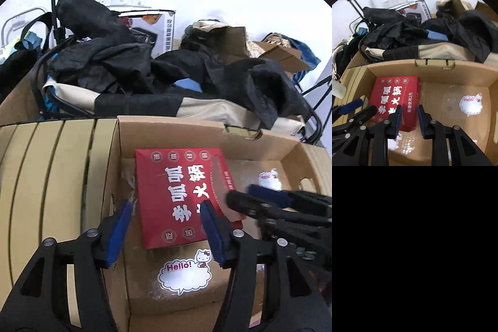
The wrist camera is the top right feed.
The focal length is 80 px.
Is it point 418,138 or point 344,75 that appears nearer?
point 418,138

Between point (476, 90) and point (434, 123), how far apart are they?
0.141 metres

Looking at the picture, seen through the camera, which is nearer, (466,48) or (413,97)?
(413,97)

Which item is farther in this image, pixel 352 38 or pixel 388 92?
pixel 352 38

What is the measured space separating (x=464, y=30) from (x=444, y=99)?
0.622ft

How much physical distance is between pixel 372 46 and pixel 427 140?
41.1 cm

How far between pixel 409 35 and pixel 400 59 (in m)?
0.109

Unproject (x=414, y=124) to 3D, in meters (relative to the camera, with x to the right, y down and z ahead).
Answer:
(0.000, 0.066, 0.113)

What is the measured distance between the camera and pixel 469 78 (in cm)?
12.7

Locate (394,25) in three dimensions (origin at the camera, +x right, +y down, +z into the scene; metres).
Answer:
(-0.075, -0.230, 0.243)

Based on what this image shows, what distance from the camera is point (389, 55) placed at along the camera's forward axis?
0.923 feet

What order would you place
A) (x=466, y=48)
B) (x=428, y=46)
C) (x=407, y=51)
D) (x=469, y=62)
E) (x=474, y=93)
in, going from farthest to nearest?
(x=407, y=51) → (x=428, y=46) → (x=466, y=48) → (x=474, y=93) → (x=469, y=62)

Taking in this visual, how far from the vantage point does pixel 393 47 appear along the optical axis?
298 mm

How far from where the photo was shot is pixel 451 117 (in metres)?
0.130

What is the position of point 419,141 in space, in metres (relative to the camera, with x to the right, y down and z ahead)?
(0.011, 0.113, 0.121)

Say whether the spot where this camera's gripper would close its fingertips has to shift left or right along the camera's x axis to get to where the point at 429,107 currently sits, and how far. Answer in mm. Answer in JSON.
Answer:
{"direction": "right", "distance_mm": 37}

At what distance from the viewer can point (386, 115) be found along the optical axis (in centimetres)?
12.5

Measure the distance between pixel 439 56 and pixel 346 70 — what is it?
0.493 metres

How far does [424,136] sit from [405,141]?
0.097 meters

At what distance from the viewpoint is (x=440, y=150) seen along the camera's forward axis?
3.9 cm

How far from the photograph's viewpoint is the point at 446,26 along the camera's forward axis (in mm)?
301

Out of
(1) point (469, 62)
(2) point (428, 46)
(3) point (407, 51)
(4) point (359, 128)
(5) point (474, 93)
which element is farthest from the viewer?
(3) point (407, 51)

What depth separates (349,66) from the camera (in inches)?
13.69

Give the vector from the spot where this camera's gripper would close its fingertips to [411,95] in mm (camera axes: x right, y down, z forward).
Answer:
(2, -21, 2)

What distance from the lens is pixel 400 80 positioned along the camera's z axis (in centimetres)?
15.0

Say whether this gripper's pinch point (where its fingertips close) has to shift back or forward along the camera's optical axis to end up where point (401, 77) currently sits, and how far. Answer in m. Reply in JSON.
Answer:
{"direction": "forward", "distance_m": 0.025}

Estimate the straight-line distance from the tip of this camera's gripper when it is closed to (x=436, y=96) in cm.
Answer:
6.1
